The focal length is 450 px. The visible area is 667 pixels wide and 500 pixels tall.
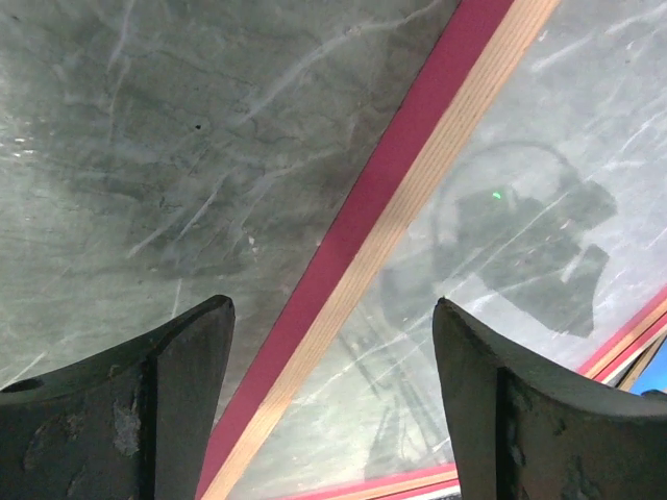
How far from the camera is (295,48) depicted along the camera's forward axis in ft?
0.398

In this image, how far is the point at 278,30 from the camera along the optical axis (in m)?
0.117

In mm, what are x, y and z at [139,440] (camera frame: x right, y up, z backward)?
(-36, -36, -85)

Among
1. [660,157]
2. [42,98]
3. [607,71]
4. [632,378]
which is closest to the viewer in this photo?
[42,98]

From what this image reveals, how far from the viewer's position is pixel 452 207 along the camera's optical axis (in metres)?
0.186

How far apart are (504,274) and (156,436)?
0.636 ft

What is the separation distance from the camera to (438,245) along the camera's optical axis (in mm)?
199

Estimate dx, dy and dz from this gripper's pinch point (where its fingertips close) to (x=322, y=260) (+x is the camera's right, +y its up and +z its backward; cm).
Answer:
(-0.3, 1.4, -1.9)

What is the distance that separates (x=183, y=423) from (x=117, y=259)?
61mm

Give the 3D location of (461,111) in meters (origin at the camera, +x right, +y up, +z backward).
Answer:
(0.038, 0.041, -0.131)

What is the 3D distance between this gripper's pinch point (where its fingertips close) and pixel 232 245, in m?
0.040

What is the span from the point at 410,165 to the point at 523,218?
0.099 m

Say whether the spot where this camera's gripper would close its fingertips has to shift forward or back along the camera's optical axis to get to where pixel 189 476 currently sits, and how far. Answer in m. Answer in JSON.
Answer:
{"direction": "back", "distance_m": 0.038}

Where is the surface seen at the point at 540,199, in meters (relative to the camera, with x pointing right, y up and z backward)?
(0.097, 0.024, -0.206)

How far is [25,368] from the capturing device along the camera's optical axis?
15.7 cm

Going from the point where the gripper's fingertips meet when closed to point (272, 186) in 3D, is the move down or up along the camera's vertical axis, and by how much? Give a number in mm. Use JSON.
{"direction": "up", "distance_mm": 39}

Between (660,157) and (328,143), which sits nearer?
(328,143)

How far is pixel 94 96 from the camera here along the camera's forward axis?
11.1 cm

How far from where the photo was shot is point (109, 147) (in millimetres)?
120

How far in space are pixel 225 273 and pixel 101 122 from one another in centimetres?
6.6

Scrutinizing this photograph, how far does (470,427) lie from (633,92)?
6.45 inches

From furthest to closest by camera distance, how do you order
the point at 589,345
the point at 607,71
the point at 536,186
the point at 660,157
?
1. the point at 589,345
2. the point at 660,157
3. the point at 536,186
4. the point at 607,71

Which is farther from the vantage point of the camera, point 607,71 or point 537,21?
point 607,71

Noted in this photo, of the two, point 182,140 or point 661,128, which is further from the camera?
point 661,128

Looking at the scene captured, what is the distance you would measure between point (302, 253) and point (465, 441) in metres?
0.090

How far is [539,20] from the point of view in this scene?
121 mm

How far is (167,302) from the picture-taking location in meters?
0.162
